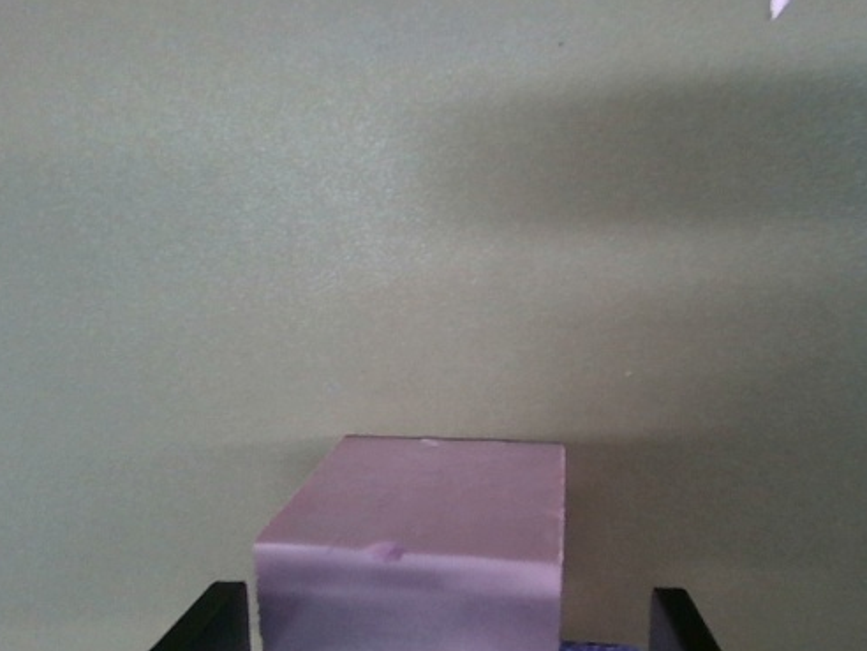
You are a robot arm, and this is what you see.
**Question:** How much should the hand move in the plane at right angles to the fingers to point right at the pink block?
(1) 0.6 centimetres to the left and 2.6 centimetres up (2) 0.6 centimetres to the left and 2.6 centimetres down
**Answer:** 1

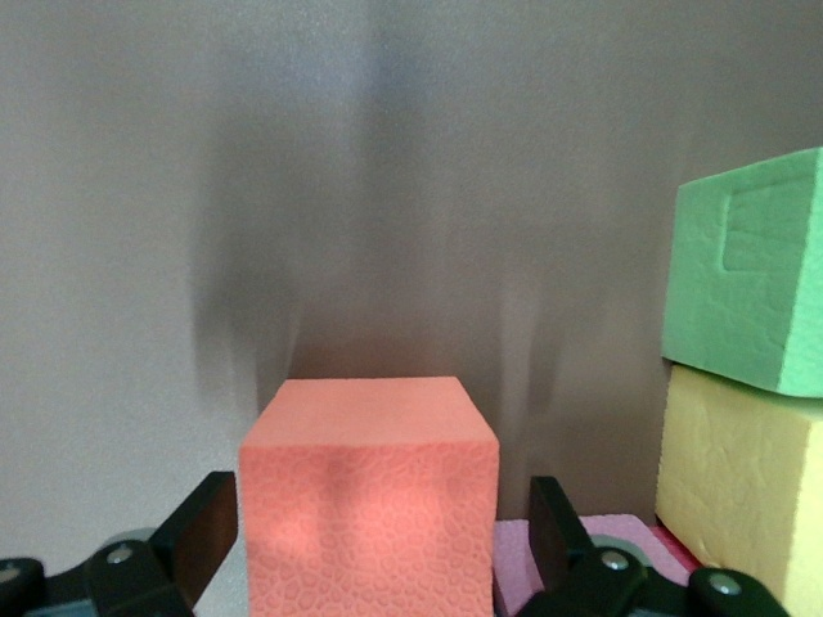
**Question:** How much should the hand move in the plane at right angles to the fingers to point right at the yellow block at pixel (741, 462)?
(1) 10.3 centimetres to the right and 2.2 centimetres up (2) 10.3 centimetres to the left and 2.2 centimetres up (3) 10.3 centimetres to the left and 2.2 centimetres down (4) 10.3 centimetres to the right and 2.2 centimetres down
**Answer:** 1

